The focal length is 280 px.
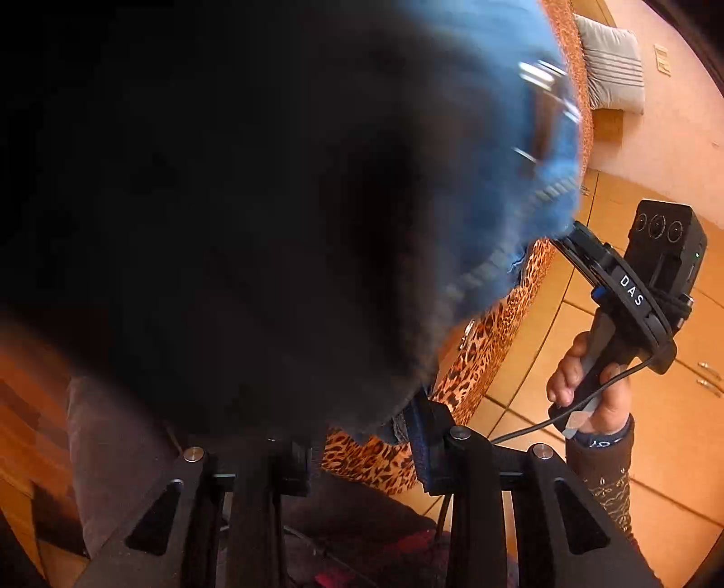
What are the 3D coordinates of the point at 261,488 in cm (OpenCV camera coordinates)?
(-2.6, 4.6, 5.6)

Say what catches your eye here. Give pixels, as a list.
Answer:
- leopard cover (479, 375)
- pants (511, 149)
- tan tiled floor (669, 443)
- grey striped pillow (610, 63)

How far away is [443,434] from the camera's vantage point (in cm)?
8.3

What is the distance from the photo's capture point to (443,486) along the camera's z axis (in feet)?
0.229

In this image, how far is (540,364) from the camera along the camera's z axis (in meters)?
0.691

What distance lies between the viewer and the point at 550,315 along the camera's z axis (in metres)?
0.738

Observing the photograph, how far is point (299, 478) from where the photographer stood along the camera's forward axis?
0.069 meters

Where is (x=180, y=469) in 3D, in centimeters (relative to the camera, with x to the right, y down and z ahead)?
(-5.3, 4.7, 5.7)

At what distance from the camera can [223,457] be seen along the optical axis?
6.5 cm

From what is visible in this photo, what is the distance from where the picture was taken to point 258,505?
5.0 cm

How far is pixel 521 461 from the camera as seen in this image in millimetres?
67
